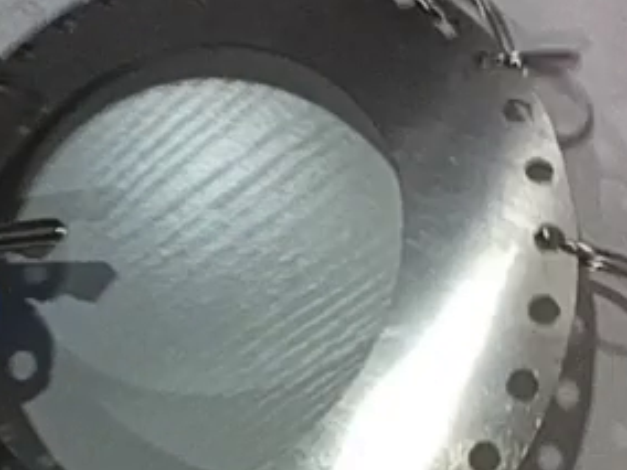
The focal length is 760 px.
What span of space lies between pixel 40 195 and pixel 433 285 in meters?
0.082

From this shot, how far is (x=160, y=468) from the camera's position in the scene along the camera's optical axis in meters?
0.131

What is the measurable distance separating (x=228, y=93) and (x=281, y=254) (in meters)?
0.035

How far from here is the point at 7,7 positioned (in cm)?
16.3

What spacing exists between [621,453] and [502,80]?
0.224ft

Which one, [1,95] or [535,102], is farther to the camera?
[1,95]

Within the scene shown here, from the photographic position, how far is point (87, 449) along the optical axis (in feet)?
0.437

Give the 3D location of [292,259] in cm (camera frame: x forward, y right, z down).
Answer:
(13.8, -0.4, 0.4)

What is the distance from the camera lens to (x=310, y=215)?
14.0 cm

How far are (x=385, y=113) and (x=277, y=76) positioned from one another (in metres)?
0.026

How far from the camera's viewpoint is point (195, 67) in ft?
0.493

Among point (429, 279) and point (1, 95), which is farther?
point (1, 95)

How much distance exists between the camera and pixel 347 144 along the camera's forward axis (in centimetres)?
14.2

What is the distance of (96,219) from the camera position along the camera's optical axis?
146mm

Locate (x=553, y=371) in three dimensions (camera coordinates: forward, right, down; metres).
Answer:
(0.114, 0.038, 0.021)

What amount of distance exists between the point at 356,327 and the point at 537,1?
75 millimetres

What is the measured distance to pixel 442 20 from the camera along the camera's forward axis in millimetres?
136

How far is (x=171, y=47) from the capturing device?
148mm

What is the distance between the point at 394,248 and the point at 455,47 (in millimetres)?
38

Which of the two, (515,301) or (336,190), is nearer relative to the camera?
(515,301)

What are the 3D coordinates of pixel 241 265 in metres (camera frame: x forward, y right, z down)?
(0.139, -0.013, 0.006)
